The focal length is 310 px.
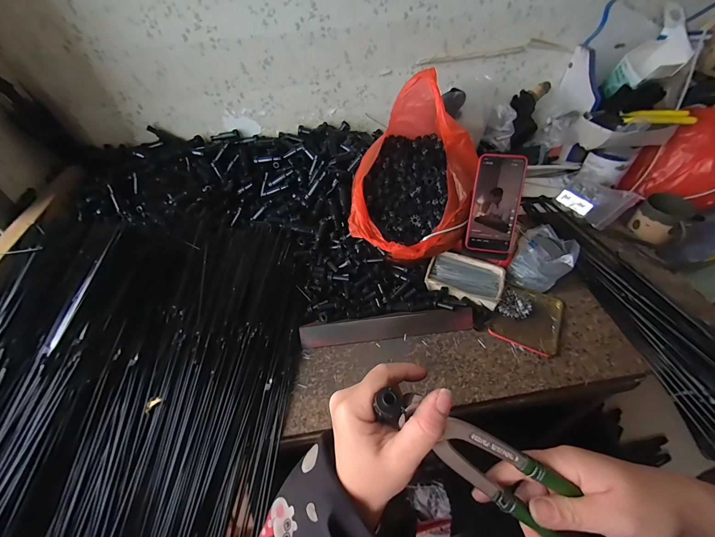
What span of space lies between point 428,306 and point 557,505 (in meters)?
0.323

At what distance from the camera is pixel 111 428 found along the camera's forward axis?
390 mm

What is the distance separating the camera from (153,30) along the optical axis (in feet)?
1.927

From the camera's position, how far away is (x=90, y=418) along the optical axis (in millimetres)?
390

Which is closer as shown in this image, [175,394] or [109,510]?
[109,510]

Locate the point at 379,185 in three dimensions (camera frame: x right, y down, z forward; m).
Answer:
(0.042, -0.156, 0.570)

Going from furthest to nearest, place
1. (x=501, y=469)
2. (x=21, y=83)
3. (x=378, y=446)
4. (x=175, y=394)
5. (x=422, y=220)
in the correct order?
1. (x=21, y=83)
2. (x=422, y=220)
3. (x=175, y=394)
4. (x=501, y=469)
5. (x=378, y=446)

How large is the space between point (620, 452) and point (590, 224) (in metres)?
0.880

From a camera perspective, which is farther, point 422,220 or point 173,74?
point 173,74

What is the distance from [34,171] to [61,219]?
0.633ft

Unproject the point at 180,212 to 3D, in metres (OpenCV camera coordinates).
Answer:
(-0.365, -0.115, 0.629)

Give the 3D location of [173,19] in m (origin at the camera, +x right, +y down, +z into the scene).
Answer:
(-0.351, -0.473, 0.582)

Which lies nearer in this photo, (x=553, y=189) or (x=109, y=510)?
(x=109, y=510)

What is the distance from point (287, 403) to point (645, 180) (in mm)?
936

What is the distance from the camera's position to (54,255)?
1.607 feet

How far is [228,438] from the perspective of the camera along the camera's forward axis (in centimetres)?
40.7

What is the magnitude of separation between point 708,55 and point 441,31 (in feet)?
2.223

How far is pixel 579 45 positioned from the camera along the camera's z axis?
0.716m

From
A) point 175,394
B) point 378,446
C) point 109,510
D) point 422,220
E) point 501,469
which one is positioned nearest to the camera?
point 378,446

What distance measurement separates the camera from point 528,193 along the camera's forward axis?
28.97 inches

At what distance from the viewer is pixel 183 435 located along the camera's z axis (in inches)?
15.76

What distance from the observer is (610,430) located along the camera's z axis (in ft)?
3.431

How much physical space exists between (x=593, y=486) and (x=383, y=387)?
0.524 ft
